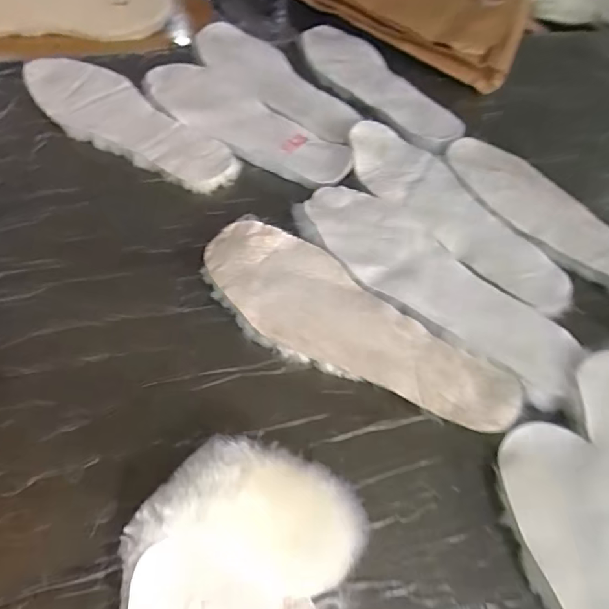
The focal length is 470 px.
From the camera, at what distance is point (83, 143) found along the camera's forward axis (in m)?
0.468

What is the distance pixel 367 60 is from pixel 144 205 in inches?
13.58

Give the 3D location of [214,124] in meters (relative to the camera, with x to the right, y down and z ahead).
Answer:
(-0.093, -0.185, 0.484)

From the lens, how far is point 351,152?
46.2 centimetres

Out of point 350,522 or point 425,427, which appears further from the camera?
point 425,427

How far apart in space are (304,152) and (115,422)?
31.2cm

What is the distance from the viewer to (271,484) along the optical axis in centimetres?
25.6

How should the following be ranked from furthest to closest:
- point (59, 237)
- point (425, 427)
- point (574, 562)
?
point (59, 237) → point (425, 427) → point (574, 562)

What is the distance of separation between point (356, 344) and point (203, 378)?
11.0 cm

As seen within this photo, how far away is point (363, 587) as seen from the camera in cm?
26.0

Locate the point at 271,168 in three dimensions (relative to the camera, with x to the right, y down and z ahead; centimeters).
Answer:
(-3.3, -13.6, 46.8)

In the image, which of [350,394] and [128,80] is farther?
[128,80]

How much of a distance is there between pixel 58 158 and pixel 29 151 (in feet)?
0.096

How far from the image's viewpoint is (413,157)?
0.478 meters

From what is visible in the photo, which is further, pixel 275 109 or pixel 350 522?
pixel 275 109

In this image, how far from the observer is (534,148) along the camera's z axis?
53.2 centimetres

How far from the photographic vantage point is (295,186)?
45.7cm

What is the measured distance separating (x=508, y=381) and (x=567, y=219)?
0.200 meters

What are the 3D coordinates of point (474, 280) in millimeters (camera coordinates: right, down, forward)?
(138, -20, 383)

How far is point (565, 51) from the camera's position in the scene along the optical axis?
65.3cm

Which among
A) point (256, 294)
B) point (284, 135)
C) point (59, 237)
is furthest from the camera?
point (284, 135)

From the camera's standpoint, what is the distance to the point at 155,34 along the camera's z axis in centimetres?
61.3

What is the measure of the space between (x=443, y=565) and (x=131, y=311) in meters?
0.271
